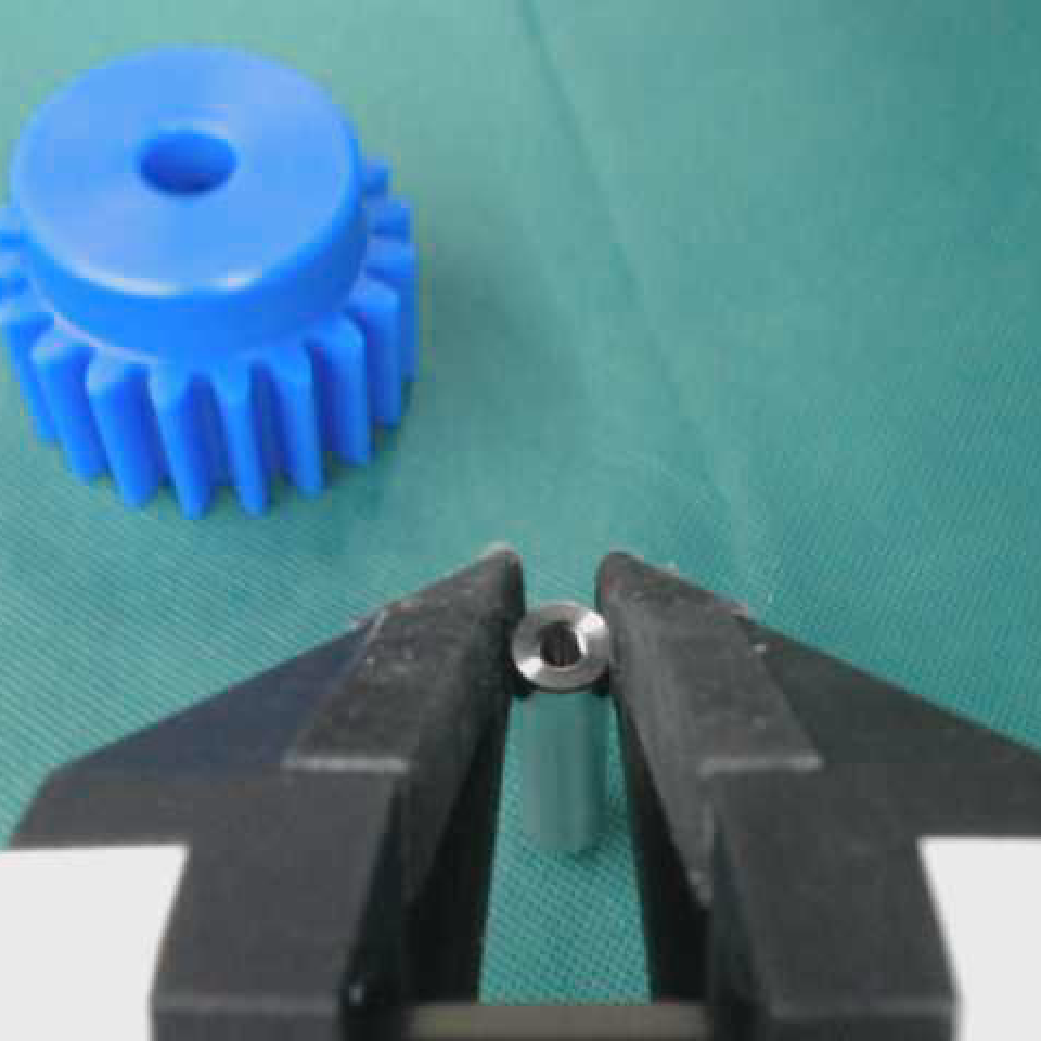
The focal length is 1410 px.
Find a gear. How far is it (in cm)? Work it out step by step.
Location: (196, 270)
Opposite edges: (128, 60), (277, 474)
Span in pixels = sqrt((277 - 128)^2 + (474 - 60)^2) = 440 px
Actual span ≈ 6.6 cm
Depth = focal length * actual span / span in pixels = 1410 * 6.6 / 440 = 21.1 cm
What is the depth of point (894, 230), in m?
0.272
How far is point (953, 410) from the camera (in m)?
0.249
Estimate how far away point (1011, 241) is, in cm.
27.3
